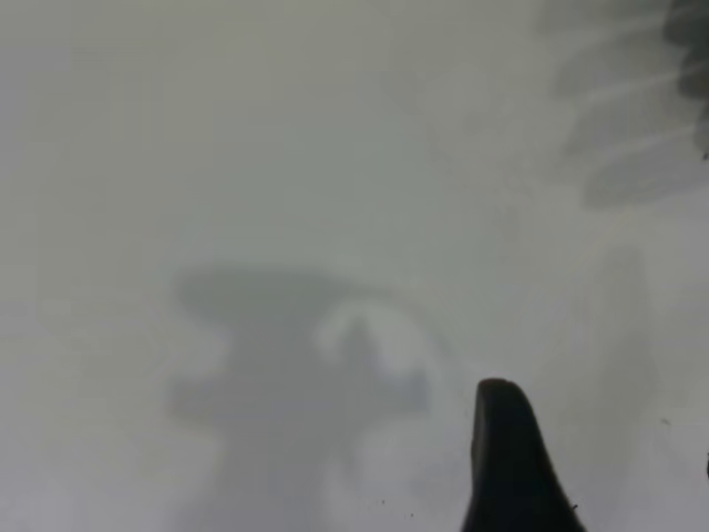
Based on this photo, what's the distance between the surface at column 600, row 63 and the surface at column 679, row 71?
0.057m
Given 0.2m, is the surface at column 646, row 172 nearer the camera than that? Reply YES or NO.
NO
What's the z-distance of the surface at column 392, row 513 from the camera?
0.443m
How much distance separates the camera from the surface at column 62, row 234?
0.429m
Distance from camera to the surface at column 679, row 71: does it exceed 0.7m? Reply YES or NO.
NO
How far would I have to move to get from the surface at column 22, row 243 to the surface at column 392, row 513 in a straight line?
0.290m
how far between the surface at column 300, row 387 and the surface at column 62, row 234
0.178m
